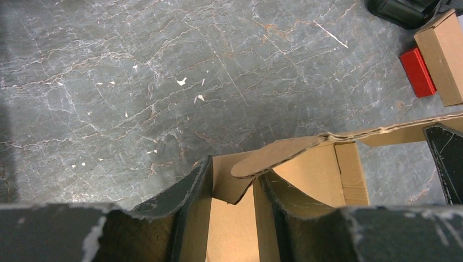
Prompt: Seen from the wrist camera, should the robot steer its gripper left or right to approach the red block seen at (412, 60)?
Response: right

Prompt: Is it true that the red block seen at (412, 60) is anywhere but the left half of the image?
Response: yes

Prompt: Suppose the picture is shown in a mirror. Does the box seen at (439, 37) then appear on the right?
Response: no

